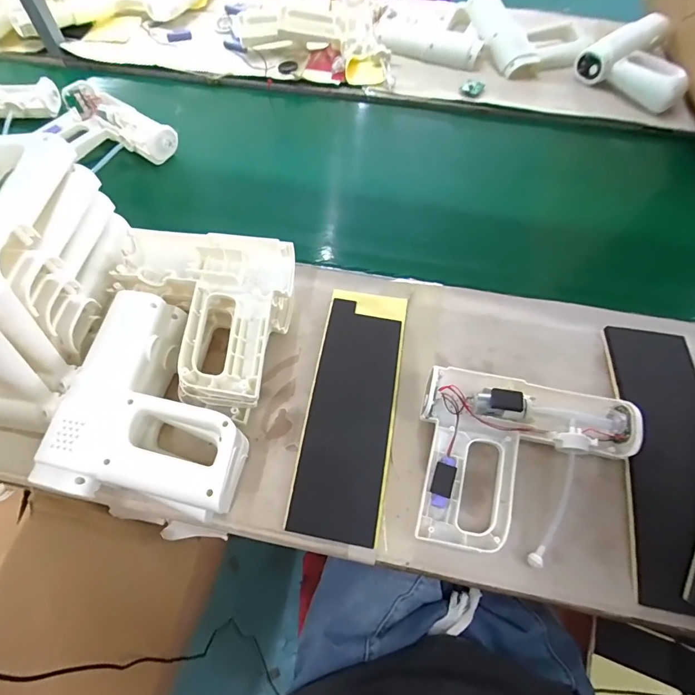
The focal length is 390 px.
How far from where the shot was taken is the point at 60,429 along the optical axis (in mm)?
347

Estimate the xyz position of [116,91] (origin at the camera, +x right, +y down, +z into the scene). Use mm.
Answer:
(-443, -488, 736)

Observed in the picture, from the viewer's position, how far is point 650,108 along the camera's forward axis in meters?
0.698

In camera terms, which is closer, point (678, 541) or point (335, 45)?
point (678, 541)

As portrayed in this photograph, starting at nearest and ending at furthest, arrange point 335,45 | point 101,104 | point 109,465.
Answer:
1. point 109,465
2. point 101,104
3. point 335,45

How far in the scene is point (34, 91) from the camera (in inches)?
26.21

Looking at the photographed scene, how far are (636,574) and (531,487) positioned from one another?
115 millimetres

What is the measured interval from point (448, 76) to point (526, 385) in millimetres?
601

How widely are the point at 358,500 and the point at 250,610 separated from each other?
2.628ft

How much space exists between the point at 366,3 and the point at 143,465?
973 millimetres

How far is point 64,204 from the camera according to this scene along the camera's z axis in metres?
0.399

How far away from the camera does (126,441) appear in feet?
1.189

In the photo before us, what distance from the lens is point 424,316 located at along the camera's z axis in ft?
1.672

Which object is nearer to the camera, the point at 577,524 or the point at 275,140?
the point at 577,524

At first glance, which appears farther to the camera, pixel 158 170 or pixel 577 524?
pixel 158 170

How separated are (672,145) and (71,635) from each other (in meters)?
1.071

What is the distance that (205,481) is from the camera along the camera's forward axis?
1.125 feet

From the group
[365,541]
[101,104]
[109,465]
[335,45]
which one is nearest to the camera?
[109,465]

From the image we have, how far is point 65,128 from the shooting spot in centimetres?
64.8

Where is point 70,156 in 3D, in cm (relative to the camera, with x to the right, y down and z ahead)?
(-29.7, -20.3, 40.9)

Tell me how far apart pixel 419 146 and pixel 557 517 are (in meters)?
0.717

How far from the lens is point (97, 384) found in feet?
1.231

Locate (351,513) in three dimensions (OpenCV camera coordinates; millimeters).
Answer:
(3, 174, 404)
